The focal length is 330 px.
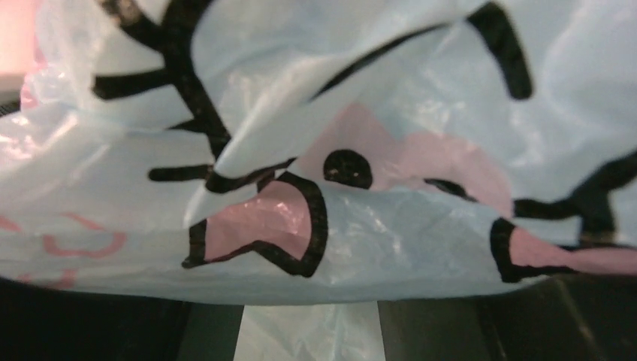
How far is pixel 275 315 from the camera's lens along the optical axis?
0.213 m

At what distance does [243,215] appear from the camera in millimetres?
63

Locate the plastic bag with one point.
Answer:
(338, 150)

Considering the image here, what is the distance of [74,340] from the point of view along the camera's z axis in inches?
1.85

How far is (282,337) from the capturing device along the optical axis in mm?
207

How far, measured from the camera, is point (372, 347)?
0.173m

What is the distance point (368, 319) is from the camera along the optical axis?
17.7cm

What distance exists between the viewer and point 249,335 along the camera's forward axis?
0.223 metres

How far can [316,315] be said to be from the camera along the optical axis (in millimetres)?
195

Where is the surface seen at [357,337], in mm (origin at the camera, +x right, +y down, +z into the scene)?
(18, 87, 178)
